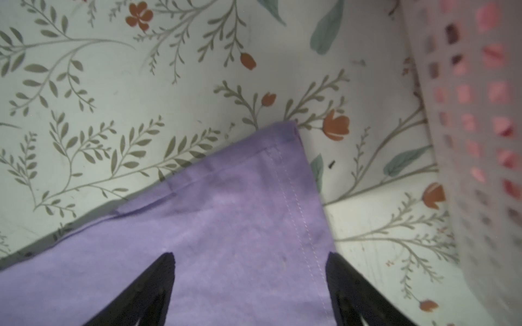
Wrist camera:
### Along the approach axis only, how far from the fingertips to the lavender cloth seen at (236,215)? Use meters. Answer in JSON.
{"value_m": 0.031}

